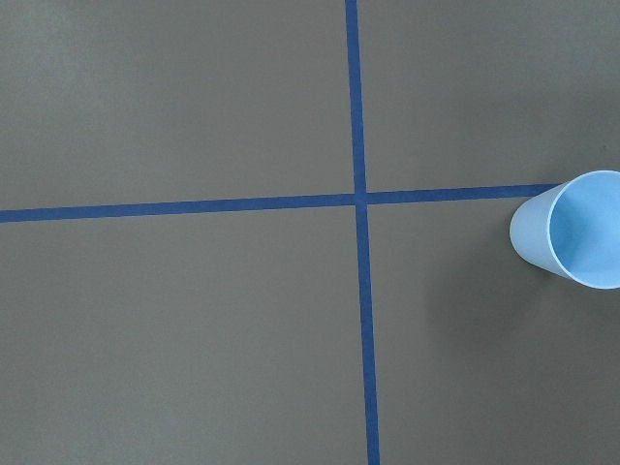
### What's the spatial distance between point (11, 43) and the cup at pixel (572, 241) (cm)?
50.2

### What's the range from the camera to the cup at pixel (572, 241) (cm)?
36.6

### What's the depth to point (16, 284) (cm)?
38.2

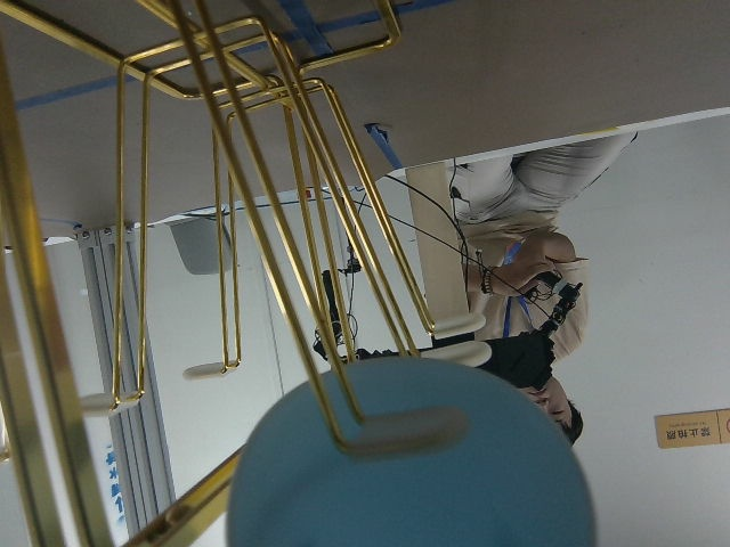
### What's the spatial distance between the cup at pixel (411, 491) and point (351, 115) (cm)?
29.5

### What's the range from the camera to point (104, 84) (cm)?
27.6

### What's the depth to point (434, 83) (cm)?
35.2

